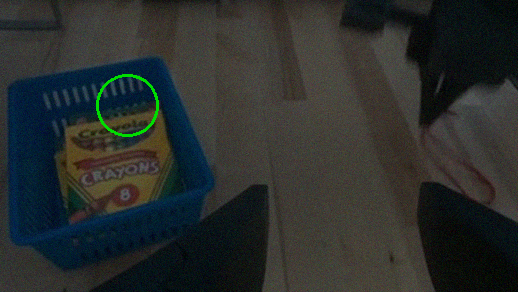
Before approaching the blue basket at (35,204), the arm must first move 7.2 inches to the left and 3.5 inches down.
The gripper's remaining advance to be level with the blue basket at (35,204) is 6.0 inches.
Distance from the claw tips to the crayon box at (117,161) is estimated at 9.9 inches.
